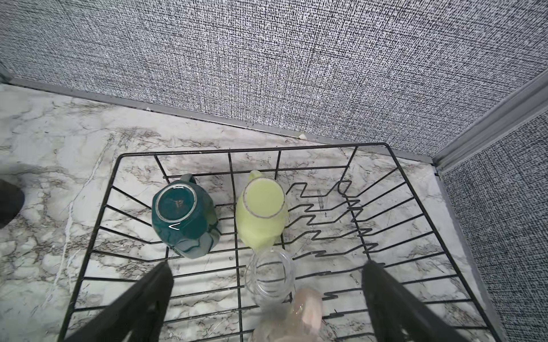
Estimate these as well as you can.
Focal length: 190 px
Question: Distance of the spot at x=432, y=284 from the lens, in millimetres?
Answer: Estimated at 342 millimetres.

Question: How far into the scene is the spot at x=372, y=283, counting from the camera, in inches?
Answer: I'd say 3.4 inches.

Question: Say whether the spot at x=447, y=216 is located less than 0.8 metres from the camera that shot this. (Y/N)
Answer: Y

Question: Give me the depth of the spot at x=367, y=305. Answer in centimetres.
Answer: I'd say 9.2 centimetres.

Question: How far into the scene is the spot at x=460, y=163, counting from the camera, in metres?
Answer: The spot at x=460, y=163 sits about 0.486 metres away.

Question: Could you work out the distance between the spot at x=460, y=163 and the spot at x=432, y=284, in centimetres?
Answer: Looks like 31.7 centimetres.

